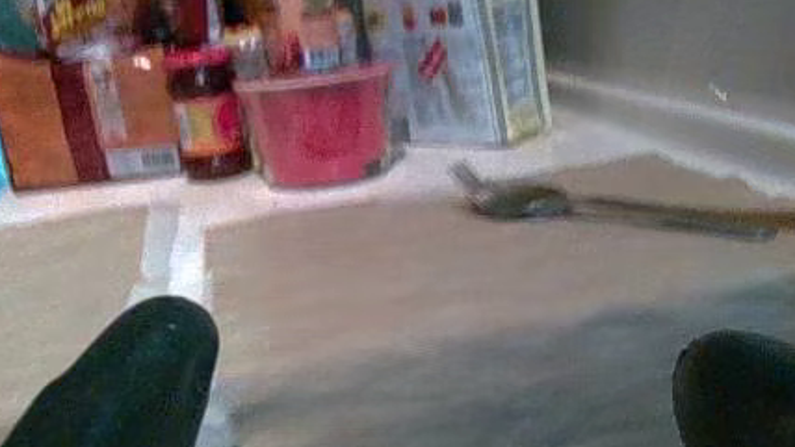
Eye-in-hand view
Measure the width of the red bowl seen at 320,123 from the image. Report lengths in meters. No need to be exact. 0.11 m
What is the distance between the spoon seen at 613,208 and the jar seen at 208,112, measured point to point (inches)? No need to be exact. 14 in
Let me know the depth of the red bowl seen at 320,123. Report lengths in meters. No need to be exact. 0.56 m
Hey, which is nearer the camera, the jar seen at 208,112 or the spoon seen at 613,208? the spoon
